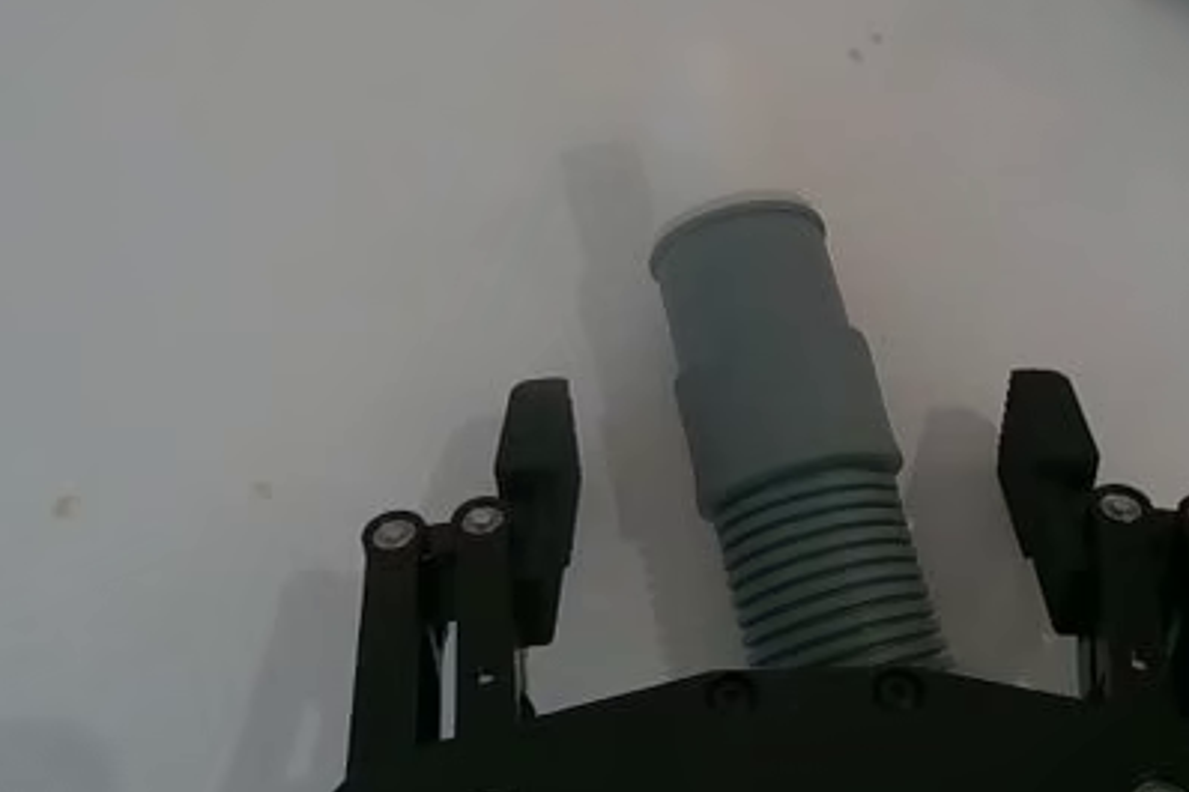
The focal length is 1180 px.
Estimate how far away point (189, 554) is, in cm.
12.7
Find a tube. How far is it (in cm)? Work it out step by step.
Position in the image: (811, 554)
Edges: (695, 469), (890, 421)
Size in pixels = √((890 − 695)² + (469 − 421)²) = 201 px
Real size ≈ 2.3 cm
Depth = focal length × real size / size in pixels = 1180 × 2.3 / 201 = 13.5 cm
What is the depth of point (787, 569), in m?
0.128
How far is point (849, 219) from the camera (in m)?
0.153
